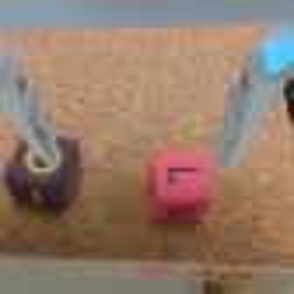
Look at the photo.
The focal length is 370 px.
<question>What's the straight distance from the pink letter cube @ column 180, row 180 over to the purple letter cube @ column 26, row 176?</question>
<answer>9.0 cm</answer>
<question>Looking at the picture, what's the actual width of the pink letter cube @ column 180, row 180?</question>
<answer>3.6 cm</answer>
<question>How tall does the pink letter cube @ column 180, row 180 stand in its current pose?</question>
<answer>3.7 cm</answer>
